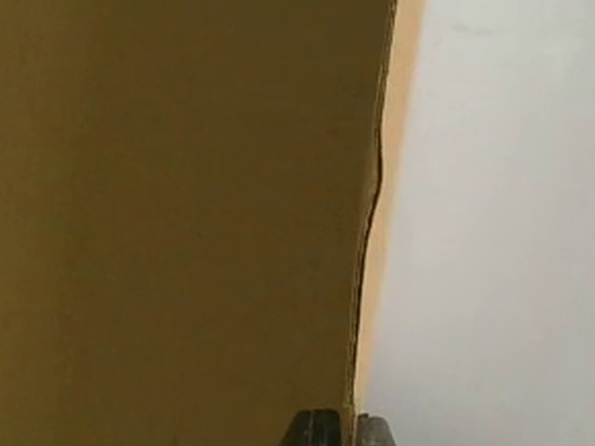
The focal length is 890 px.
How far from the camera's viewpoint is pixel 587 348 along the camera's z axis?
1.638ft

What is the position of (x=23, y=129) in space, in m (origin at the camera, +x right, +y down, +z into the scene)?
(-0.059, -0.019, 0.202)

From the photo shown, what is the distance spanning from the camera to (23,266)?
201 millimetres

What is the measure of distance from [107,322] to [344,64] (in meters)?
0.074

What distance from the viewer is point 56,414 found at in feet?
0.649

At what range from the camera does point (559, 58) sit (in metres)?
0.502

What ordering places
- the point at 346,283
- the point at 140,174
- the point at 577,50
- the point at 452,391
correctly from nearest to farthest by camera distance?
the point at 346,283, the point at 140,174, the point at 577,50, the point at 452,391

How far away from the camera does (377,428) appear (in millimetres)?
130

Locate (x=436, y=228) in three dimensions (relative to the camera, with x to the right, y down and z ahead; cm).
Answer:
(8.7, 0.4, 54.8)

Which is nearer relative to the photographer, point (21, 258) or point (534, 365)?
point (21, 258)

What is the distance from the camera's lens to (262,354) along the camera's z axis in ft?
0.581

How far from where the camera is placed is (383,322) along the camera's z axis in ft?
1.879

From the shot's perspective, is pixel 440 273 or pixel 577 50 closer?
pixel 577 50

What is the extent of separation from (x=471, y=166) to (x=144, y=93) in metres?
0.370

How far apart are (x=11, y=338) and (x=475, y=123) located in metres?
0.380

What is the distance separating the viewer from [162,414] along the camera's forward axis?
0.613ft

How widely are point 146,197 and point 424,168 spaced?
379 mm

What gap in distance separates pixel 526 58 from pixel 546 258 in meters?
0.116

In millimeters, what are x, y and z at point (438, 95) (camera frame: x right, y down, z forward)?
(87, -76, 544)

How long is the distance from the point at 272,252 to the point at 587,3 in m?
0.378

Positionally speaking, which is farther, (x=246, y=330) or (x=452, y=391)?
(x=452, y=391)

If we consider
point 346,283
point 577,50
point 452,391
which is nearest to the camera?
point 346,283

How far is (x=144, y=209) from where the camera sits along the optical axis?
190 mm
